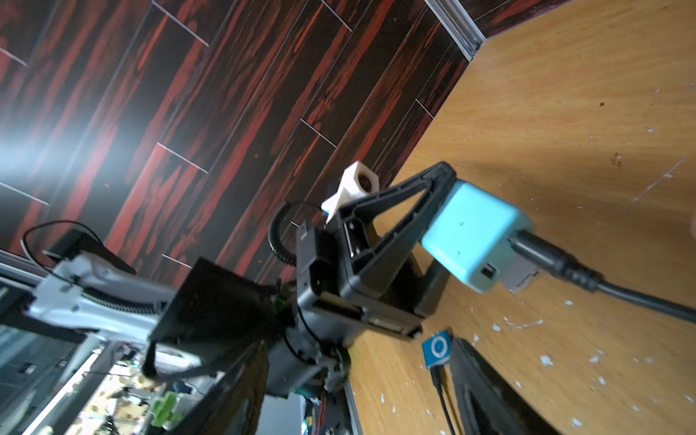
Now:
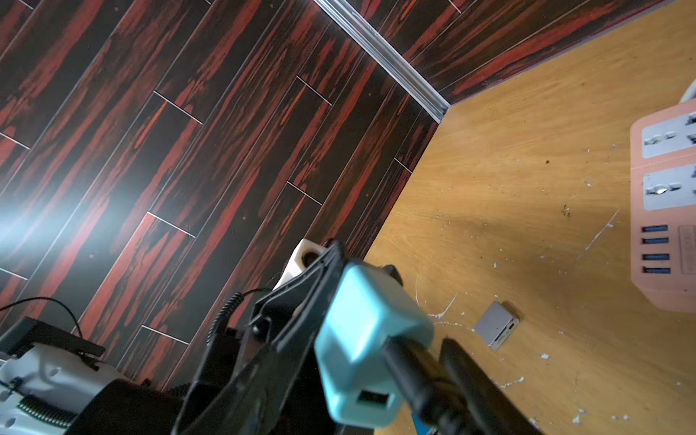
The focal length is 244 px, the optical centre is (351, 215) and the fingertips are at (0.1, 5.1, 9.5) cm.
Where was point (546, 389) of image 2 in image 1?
[566, 332]
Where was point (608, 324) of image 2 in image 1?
[646, 276]
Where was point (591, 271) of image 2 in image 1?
[636, 223]
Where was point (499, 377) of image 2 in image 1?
[515, 319]
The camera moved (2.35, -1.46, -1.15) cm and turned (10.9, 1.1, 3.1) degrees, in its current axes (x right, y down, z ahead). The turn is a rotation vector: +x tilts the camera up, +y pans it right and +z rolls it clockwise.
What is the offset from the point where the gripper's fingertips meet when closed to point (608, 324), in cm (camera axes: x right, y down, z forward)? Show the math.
Same point in image 1: (646, 276)
Lens distortion: small
Corrected for the turn = (646, 276) rotated by (-10.9, -1.1, -3.1) degrees = (657, 309)
Parallax in x = 657 - 608 = 49 px
Pixels from centre = 657 - 351 = 306 px
Depth = (focal length × move right - pixels from centre × move ahead) / parallax = (244 × 2.35 - 306 × (-1.15)) / 49 = (573.4 - (-351.9)) / 49 = 925.3 / 49 = 18.9 cm
Right of the camera ≈ 19.9 cm
Down from the camera ≈ 7.9 cm
From the fingertips = (right, down, depth) - fingertips = (19.9, 7.9, 18.9) - (0.1, 5.1, 9.5) = (19.8, 2.8, 9.4) cm
If I closed now, would that point be between the fingertips? no
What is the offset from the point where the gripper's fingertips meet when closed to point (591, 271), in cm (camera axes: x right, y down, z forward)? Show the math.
Same point in image 1: (636, 223)
Lens distortion: small
Corrected for the turn = (636, 223) rotated by (-10.9, -1.1, -3.1) degrees = (631, 254)
Parallax in x = 631 - 591 = 40 px
Pixels from centre = 631 - 351 = 280 px
Depth = (focal length × move right - pixels from centre × move ahead) / parallax = (244 × 2.35 - 280 × (-1.15)) / 40 = (573.4 - (-322)) / 40 = 895.4 / 40 = 22.4 cm
Right of the camera ≈ 22.1 cm
Down from the camera ≈ 4.8 cm
From the fingertips = (right, down, depth) - fingertips = (22.1, 4.8, 22.4) - (0.1, 5.1, 9.5) = (22.0, -0.3, 12.9) cm
If I closed now, would that point be between the fingertips? no
